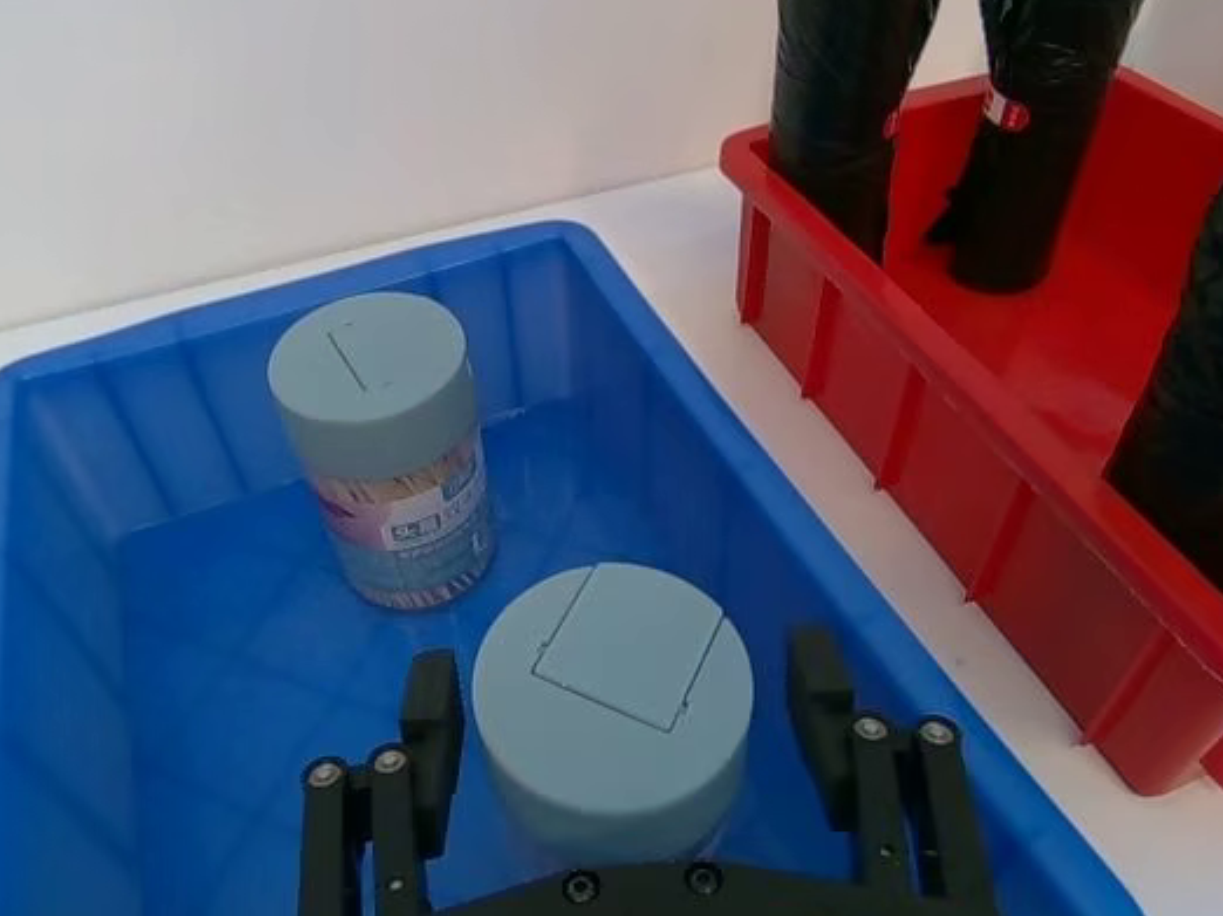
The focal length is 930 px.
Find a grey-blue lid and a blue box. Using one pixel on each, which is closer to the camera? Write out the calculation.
Grey-blue lid: pixel (371, 371), depth ≈ 22.0 cm
Blue box: pixel (167, 645), depth ≈ 25.6 cm
Compare the depths: 22.0 < 25.6
Closer: grey-blue lid
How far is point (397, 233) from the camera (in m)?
0.415
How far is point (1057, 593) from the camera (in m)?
0.229
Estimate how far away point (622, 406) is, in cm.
27.6
